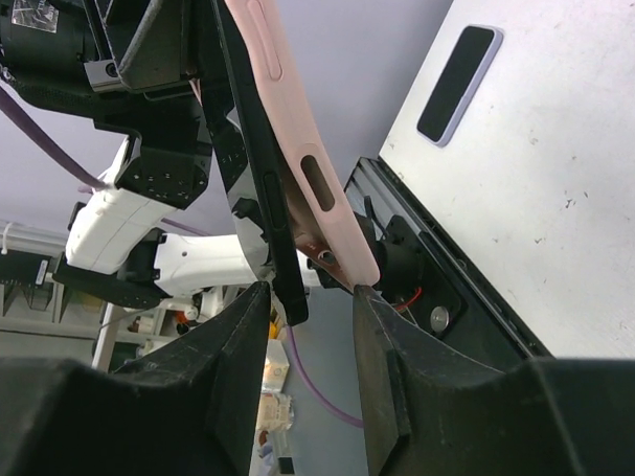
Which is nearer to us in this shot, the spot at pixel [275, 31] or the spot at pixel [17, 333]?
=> the spot at pixel [275, 31]
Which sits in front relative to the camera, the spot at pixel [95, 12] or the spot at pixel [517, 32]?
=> the spot at pixel [95, 12]
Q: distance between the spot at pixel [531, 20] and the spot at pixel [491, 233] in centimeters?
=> 23.7 cm
